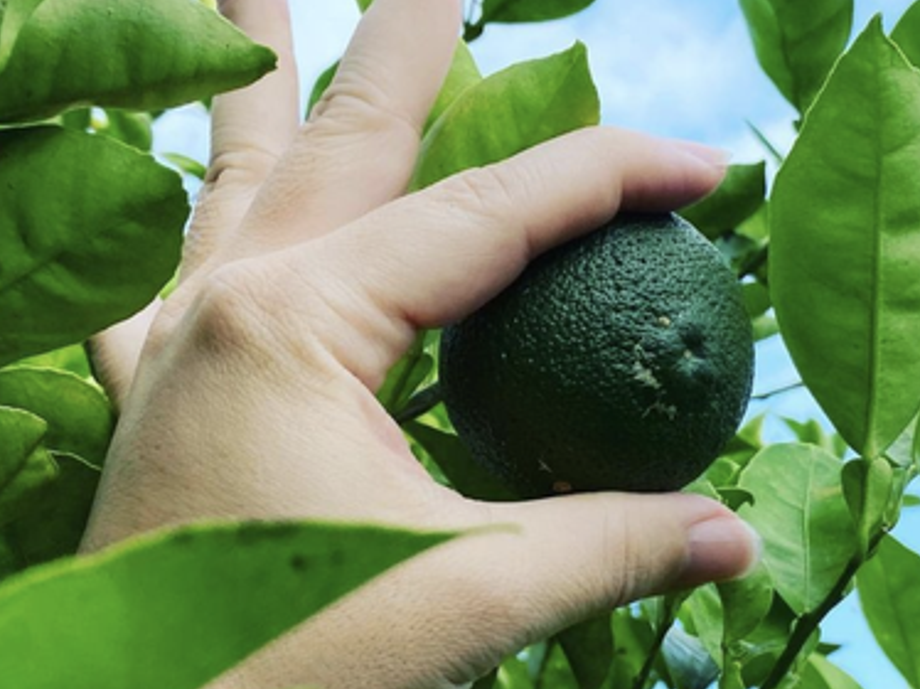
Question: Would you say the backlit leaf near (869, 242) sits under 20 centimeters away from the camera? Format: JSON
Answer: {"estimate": false}

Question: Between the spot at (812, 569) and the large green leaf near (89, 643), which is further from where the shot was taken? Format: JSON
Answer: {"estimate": "spot at (812, 569)"}

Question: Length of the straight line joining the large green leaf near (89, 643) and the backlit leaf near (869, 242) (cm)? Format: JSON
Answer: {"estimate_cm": 21.7}

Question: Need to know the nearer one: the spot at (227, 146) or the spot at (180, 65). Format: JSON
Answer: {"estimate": "spot at (180, 65)"}

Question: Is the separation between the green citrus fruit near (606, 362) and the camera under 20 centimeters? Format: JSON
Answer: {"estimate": false}

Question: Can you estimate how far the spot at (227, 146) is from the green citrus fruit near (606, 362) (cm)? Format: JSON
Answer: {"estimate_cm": 14.4}

